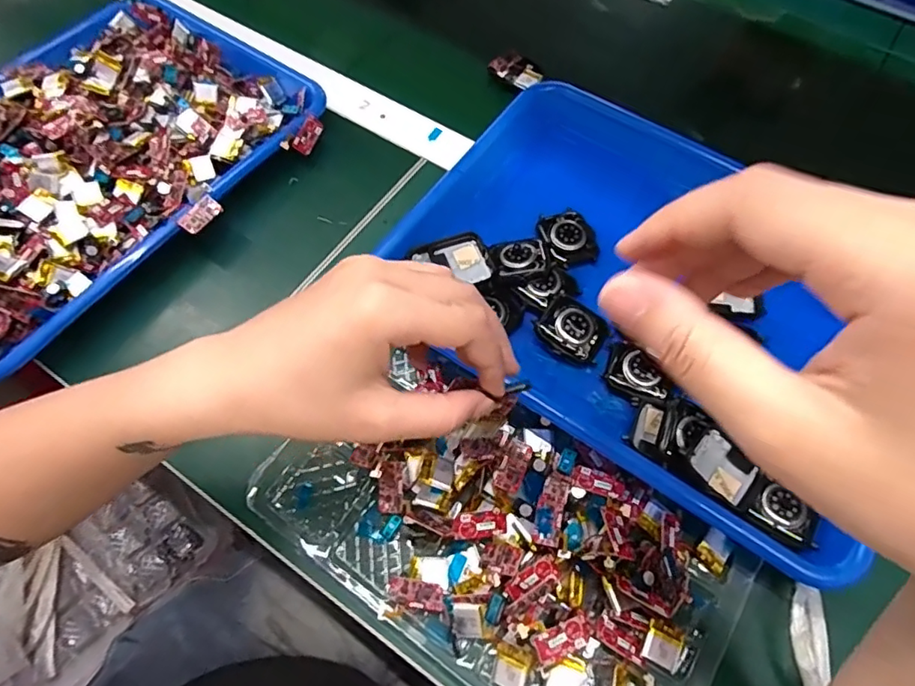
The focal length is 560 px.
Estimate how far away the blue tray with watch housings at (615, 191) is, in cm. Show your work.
Edge pixels: (442, 174), (865, 575)
Actual span ≈ 38.9 cm
Apparent span = √((865 - 442)² + (575 - 174)²) = 583 px
Distance = focal length × actual span / apparent span = 560 × 38.9 / 583 = 37.4 cm
